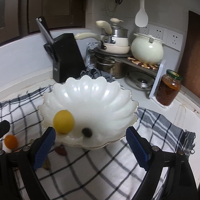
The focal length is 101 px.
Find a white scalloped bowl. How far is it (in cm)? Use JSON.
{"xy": [89, 88], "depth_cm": 38.6}
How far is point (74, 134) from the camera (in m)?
0.261
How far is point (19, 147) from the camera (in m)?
0.215
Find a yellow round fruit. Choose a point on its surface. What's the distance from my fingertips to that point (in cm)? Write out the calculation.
Where the fingertips would meet: pixel (91, 127), depth ≈ 12.9 cm
Yellow round fruit: pixel (63, 121), depth ≈ 23.8 cm
Ahead = object depth - fingertip depth = 23.8 - 12.9 = 10.9 cm
Right of the fingertips ≈ -6.7 cm
Down from the fingertips ≈ 1.7 cm
Total distance = √(ahead² + right² + down²) = √(10.9² + (-6.7)² + 1.7²) = 12.9 cm
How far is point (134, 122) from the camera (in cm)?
22.5
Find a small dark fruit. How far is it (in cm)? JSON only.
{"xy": [87, 132], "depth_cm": 24.8}
